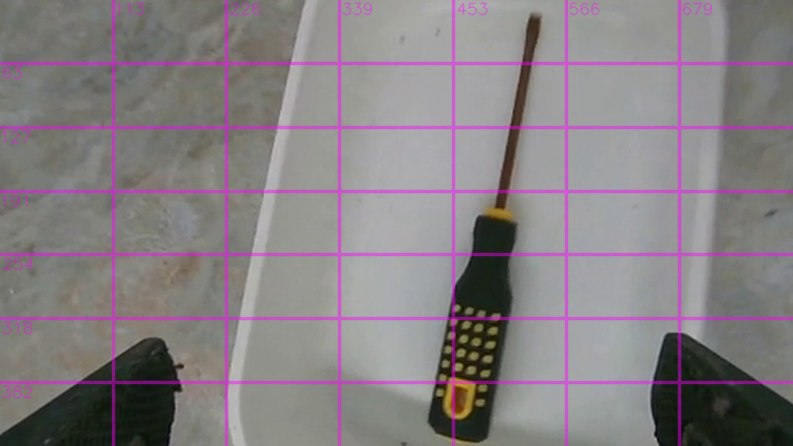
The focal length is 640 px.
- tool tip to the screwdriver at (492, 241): 7.1 in.
